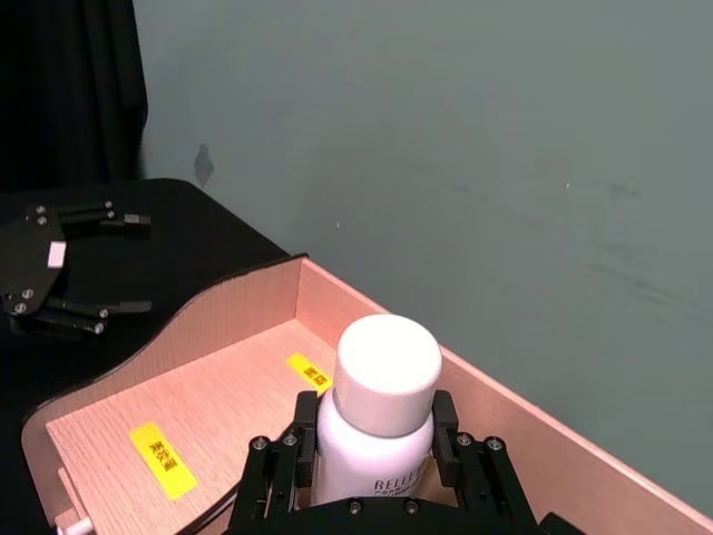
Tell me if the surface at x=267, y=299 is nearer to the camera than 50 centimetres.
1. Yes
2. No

1. Yes

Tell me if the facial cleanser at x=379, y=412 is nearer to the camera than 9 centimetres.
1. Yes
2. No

2. No

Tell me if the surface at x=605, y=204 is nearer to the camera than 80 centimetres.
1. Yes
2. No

1. Yes

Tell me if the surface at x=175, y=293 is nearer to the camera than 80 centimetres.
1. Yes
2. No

1. Yes

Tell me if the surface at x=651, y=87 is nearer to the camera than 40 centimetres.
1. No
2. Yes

2. Yes

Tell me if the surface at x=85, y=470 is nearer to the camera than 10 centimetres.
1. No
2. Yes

1. No

